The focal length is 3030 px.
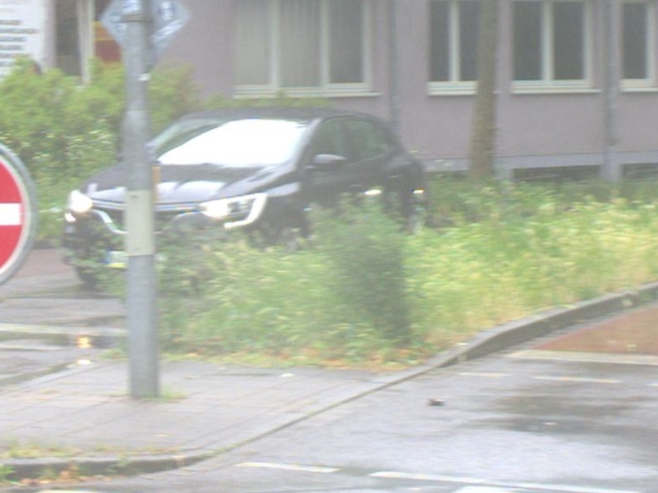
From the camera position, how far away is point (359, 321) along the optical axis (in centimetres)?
1837

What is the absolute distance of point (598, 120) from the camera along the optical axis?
47.1 metres

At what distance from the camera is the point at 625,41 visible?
47.6 meters

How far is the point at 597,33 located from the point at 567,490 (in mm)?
35759

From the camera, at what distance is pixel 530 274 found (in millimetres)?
20320

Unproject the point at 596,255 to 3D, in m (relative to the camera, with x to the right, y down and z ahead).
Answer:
(1.95, 0.07, 22.30)

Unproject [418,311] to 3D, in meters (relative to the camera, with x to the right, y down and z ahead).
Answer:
(0.53, 0.38, 17.99)

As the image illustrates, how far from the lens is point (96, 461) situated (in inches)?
502

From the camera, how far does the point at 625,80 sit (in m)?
47.5

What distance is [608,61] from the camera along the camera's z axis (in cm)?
4745

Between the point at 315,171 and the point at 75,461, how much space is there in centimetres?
160

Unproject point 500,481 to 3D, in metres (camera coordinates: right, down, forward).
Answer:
(0.72, 0.98, 12.89)

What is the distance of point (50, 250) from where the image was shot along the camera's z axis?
12.9 meters

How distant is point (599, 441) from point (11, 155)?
2998 millimetres

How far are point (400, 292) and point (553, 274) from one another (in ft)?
9.10

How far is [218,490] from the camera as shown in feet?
42.2
